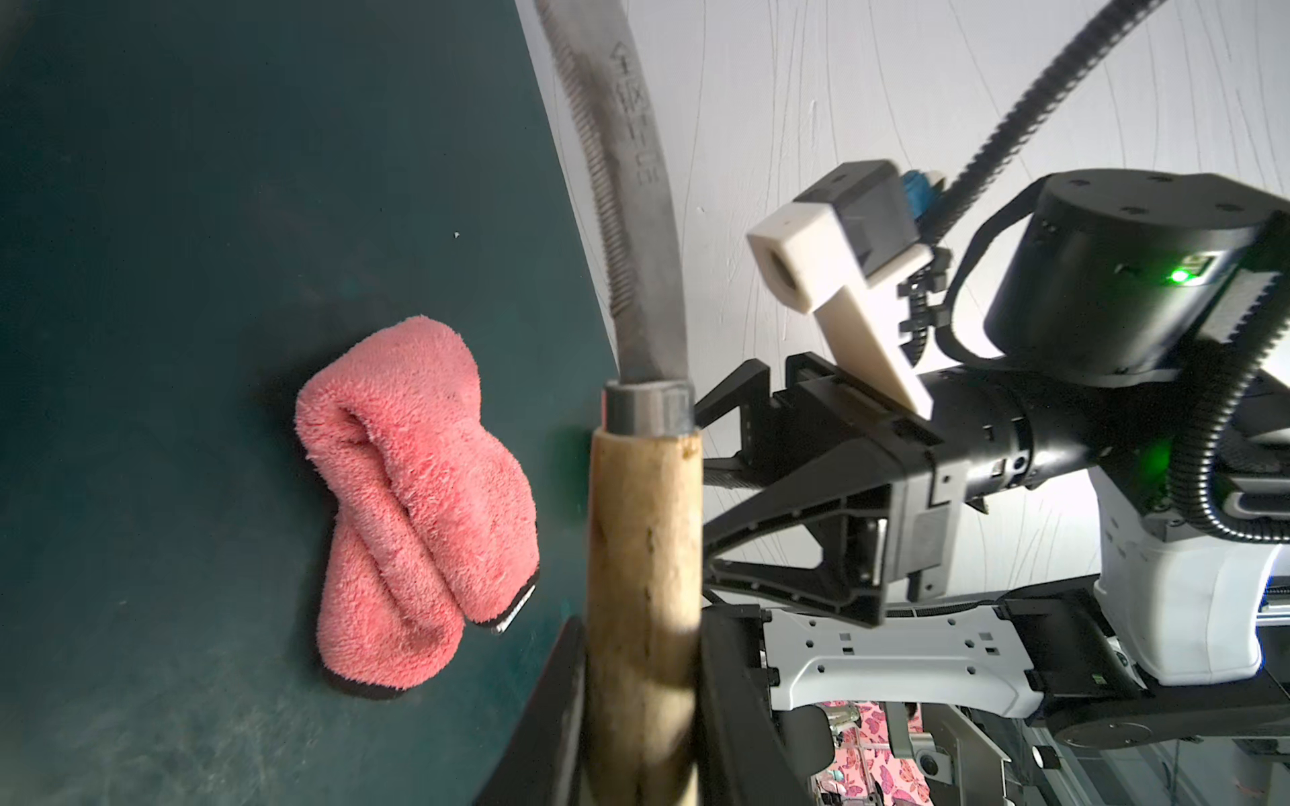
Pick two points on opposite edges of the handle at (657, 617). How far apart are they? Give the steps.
Physical size ≈ 1.7 cm
Edges: (586, 617), (699, 618)
Size in the image = √((699 − 586)² + (618 − 617)²) = 113 px
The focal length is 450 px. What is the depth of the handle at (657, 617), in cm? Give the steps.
Depth = focal length × physical size / size in the image = 450 × 1.7 / 113 = 6.8 cm
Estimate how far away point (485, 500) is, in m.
0.20
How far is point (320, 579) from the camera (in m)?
0.19
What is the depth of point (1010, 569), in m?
0.68
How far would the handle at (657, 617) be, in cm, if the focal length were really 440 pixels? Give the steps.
Depth = focal length × physical size / size in the image = 440 × 1.7 / 113 = 6.6 cm
